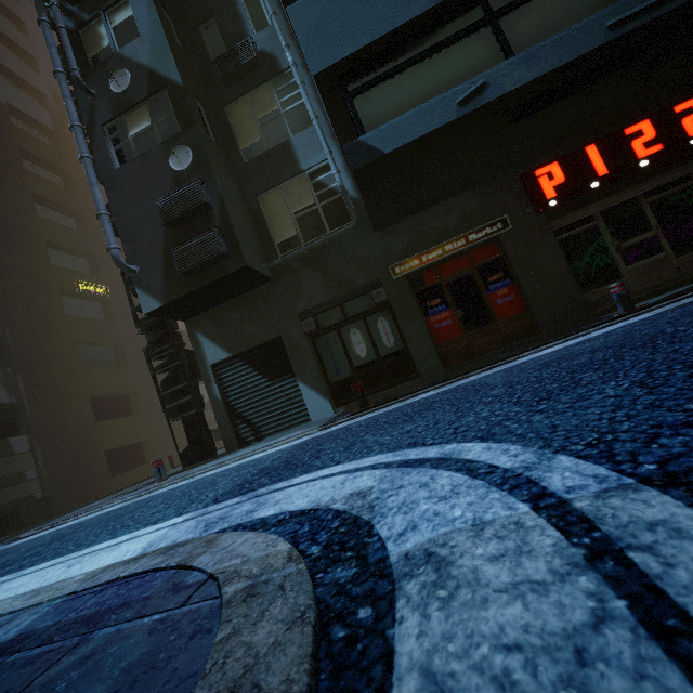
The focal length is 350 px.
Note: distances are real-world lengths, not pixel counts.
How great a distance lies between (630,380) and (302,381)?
7832 mm

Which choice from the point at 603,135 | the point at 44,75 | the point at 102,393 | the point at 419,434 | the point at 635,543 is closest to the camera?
the point at 635,543

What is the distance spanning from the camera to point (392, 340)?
914 centimetres

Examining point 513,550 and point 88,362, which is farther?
point 88,362

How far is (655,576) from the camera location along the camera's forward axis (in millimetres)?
637

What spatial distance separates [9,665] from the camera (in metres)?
1.32

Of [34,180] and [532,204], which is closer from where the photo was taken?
[532,204]

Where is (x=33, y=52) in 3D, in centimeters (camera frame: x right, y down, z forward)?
(-2142, -2008, 2367)

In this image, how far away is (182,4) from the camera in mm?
10578

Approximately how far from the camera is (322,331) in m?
9.49

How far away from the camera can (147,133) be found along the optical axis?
9.01 metres

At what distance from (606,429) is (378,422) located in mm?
3069

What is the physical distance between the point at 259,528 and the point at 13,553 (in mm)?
6031

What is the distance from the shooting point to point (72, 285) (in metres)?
19.5

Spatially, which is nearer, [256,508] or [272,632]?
[272,632]

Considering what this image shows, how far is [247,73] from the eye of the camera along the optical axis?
9.93m

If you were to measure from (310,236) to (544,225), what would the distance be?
19.1 ft

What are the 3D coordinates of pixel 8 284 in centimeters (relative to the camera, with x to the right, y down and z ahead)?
(-1593, -293, 1631)

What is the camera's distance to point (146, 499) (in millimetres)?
5809

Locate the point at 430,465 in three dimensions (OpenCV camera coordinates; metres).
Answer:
(0.44, 0.62, 1.82)

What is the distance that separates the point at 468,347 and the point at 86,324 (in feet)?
68.1

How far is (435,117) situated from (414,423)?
5.30 m

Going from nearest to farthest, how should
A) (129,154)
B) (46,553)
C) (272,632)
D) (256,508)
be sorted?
(272,632) < (256,508) < (46,553) < (129,154)
